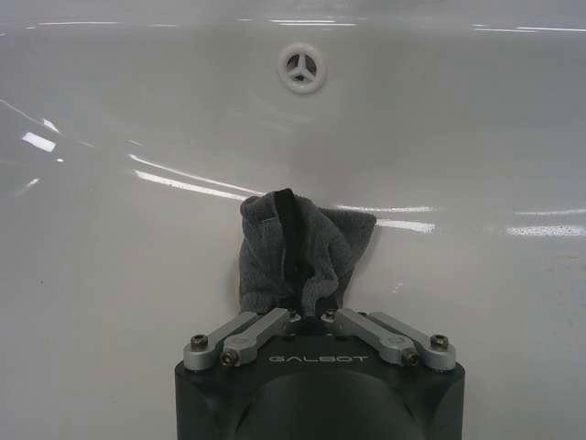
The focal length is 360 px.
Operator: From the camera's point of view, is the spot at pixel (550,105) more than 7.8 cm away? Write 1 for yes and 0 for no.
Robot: 1
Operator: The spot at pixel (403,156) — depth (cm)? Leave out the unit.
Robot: 22.6
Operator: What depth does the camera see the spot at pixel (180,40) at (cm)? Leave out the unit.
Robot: 22.6
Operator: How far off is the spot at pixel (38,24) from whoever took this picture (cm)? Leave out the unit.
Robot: 24.4
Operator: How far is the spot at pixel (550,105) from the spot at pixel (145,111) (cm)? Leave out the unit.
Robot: 25.5
